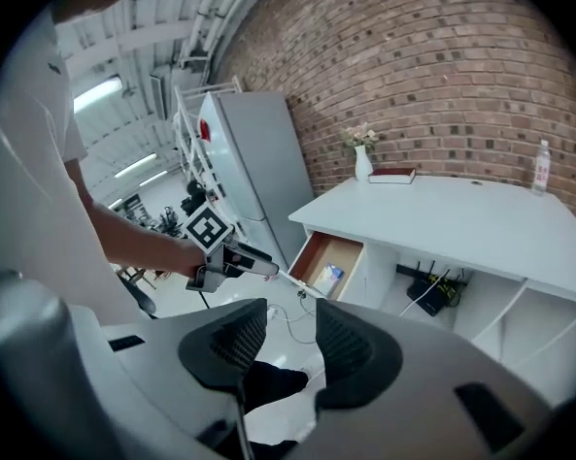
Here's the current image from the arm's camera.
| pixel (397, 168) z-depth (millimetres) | 711 |
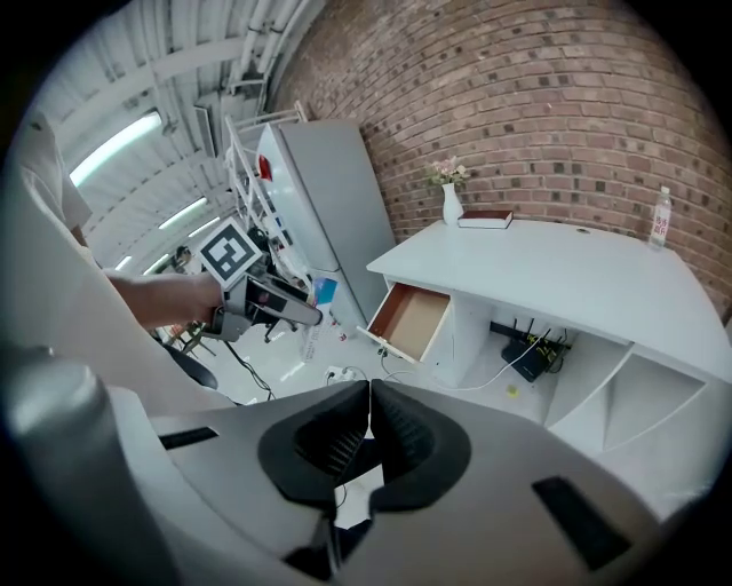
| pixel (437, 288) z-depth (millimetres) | 555 |
